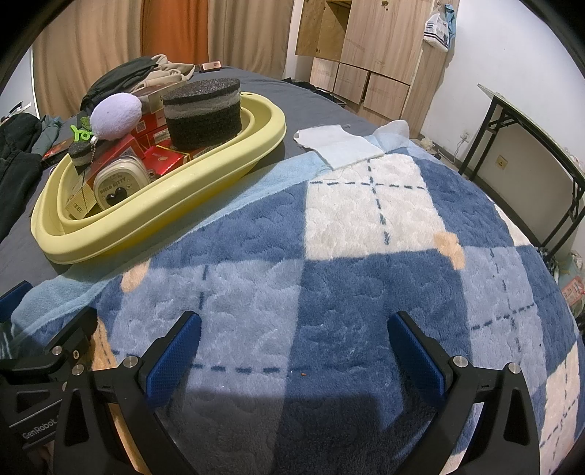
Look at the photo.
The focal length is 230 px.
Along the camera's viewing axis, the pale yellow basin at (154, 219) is 0.104 meters out.
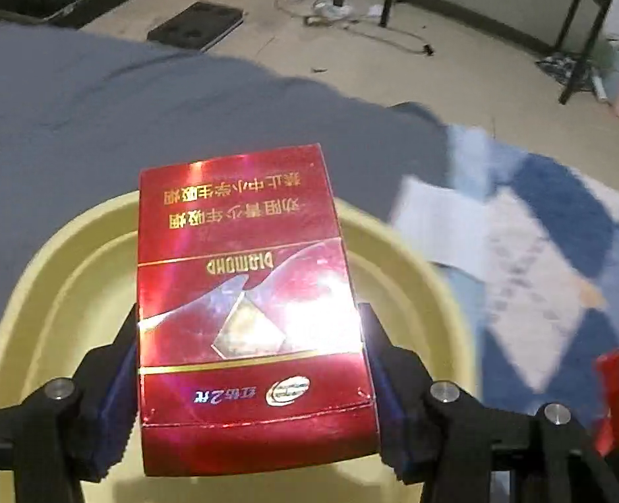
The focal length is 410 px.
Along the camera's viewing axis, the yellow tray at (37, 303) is 0.175 meters out.
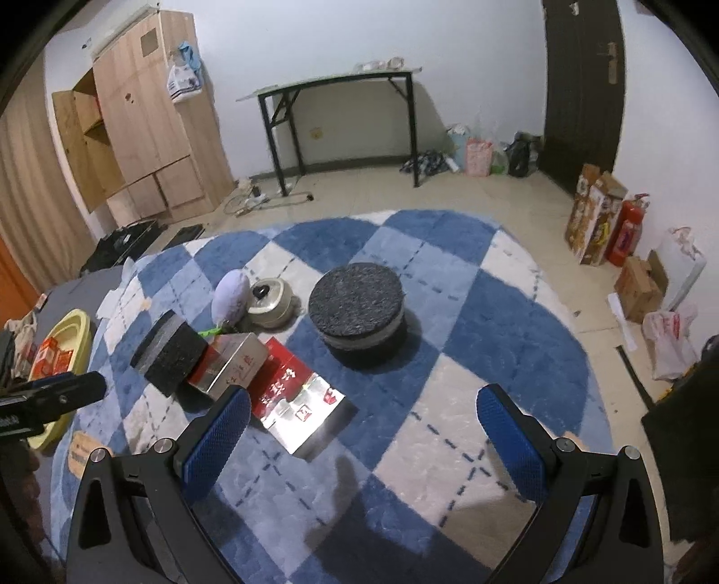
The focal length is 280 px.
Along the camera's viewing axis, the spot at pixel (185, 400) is 0.204 meters out.
